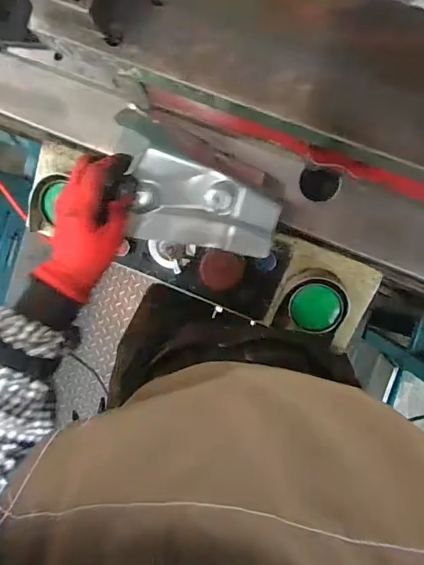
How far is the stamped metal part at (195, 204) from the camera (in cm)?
44.6
